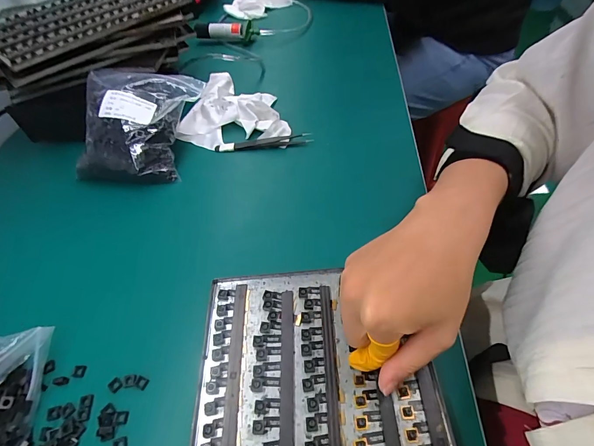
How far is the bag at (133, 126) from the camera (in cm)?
42.8
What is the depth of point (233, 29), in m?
0.610
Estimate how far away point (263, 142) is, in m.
0.427
